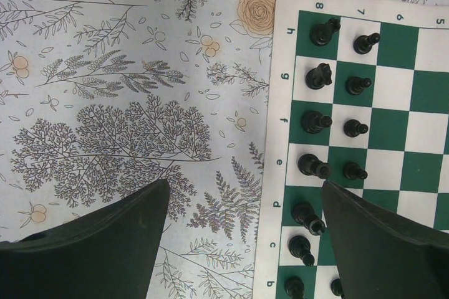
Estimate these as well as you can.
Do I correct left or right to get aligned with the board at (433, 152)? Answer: Right
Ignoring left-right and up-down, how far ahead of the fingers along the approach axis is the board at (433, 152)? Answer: 78 millimetres
